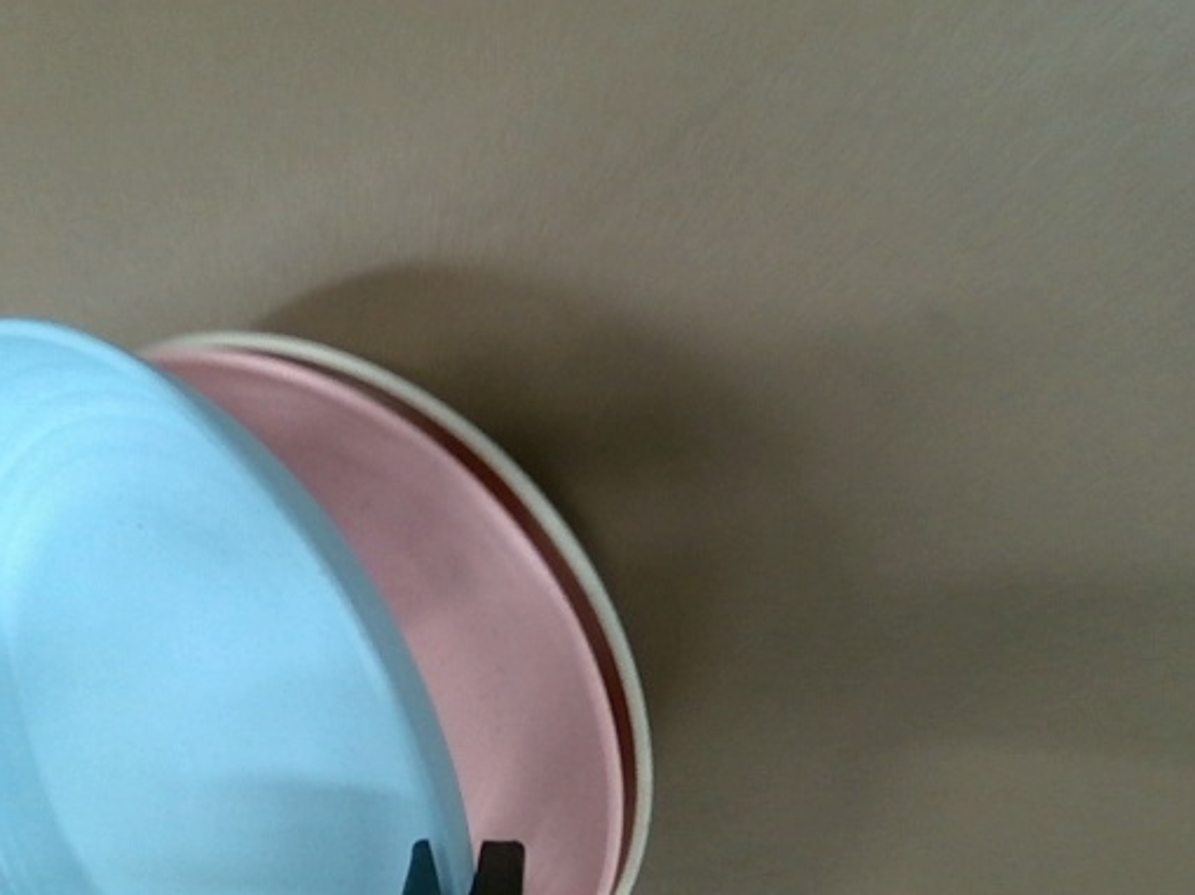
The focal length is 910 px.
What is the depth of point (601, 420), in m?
0.209
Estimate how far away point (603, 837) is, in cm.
20.3
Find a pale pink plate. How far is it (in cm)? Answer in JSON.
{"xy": [479, 654], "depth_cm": 21.4}
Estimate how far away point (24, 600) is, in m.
0.218
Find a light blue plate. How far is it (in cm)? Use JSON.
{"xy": [104, 675], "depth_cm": 21.4}
